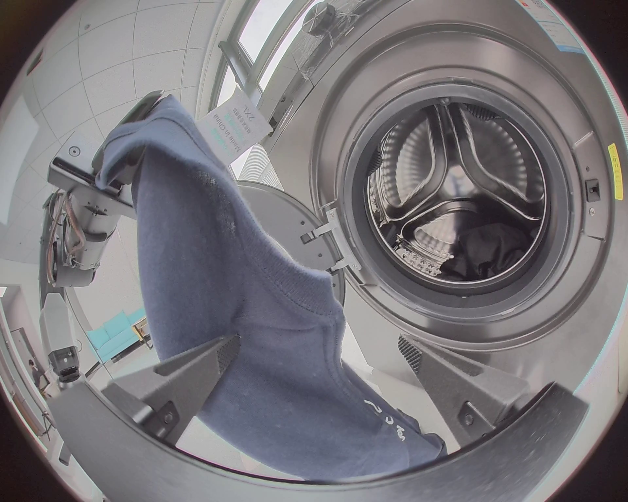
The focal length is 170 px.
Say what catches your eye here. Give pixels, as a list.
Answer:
- sweatshirt [262,314]

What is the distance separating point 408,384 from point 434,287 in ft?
1.095

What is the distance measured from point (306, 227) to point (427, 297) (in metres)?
0.246

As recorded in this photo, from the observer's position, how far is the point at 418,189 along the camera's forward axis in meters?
0.420

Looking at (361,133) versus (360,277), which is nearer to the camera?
(361,133)

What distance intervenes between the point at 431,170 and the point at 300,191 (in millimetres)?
345

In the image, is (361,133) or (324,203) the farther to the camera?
(324,203)

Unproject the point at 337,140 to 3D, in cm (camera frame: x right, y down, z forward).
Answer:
(3.5, -17.0, 23.3)

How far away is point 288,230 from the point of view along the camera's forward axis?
30.0 cm

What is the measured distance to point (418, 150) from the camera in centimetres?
37.1

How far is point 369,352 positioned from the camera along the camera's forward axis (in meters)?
0.443

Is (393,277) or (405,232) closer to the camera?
(393,277)

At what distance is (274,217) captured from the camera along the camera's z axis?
296 mm

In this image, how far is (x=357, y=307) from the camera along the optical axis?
38.1 centimetres

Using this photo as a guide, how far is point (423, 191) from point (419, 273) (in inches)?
9.86

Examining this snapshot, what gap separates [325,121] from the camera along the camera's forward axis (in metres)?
0.224

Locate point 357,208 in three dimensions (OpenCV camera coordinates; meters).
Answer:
(0.075, -0.074, 0.287)

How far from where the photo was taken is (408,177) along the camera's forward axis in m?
0.434
